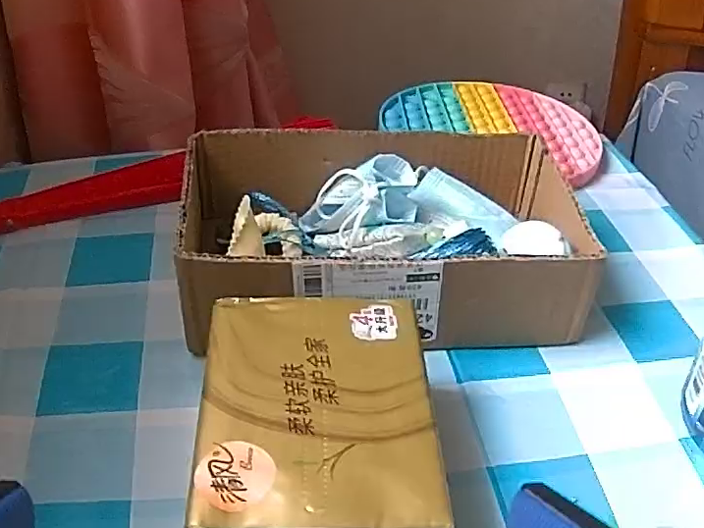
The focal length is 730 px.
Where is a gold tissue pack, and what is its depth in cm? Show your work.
Location: (320, 491)
Edges: (194, 455), (440, 455)
Apparent size = 440 - 194 = 246 px
Physical size ≈ 9.1 cm
Distance = focal length * physical size / apparent size = 730 * 9.1 / 246 = 27.0 cm
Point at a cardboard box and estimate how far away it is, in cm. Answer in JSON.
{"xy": [501, 300], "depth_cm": 36.9}
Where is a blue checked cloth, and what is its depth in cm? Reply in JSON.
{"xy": [42, 362], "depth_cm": 39.8}
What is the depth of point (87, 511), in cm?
31.9
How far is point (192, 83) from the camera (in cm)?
64.5
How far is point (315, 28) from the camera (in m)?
1.172
